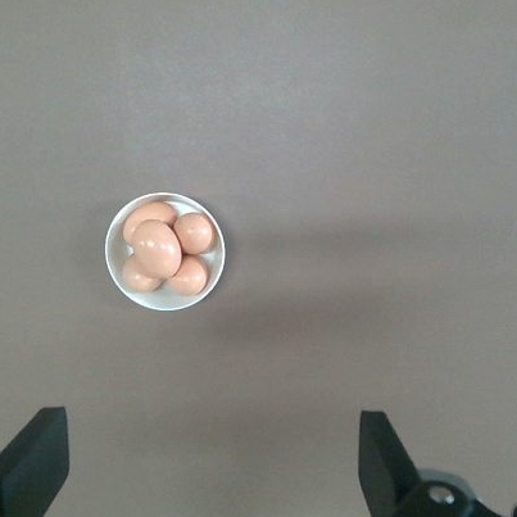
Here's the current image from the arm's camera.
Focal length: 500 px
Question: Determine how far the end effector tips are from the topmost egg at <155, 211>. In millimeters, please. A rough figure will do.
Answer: 359

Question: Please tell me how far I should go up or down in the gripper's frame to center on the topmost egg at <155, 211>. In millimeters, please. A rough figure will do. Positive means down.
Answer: -51

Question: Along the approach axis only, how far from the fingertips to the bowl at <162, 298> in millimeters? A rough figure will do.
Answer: 348

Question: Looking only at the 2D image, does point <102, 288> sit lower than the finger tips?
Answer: no

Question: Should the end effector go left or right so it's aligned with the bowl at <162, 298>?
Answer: left

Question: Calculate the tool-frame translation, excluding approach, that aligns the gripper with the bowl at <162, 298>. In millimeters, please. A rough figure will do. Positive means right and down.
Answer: -79, 39

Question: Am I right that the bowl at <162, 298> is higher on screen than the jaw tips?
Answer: yes

